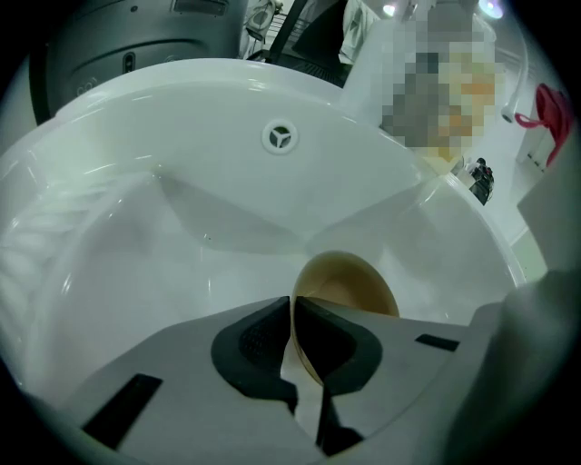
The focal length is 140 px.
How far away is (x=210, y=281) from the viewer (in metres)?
0.126

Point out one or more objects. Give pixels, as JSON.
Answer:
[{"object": "bowl", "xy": [350, 289]}]

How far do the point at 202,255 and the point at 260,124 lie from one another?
124 millimetres

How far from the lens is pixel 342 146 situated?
103 millimetres

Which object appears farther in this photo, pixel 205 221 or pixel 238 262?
pixel 238 262

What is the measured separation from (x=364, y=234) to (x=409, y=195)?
0.094 meters

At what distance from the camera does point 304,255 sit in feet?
0.514

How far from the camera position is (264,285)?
0.141 metres

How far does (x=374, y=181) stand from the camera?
0.134m

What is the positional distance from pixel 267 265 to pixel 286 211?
6.1 centimetres

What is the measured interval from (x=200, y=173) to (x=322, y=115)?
10.3 cm

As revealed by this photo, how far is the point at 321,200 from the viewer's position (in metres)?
0.134

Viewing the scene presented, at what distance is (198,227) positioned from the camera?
0.111 m

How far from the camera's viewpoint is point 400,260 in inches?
8.20

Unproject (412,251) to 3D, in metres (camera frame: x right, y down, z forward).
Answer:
(0.221, 0.036, 0.200)

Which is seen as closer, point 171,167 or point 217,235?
point 171,167

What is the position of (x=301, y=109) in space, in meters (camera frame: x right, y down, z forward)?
(0.008, -0.087, 0.079)

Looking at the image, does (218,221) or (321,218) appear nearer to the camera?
(218,221)
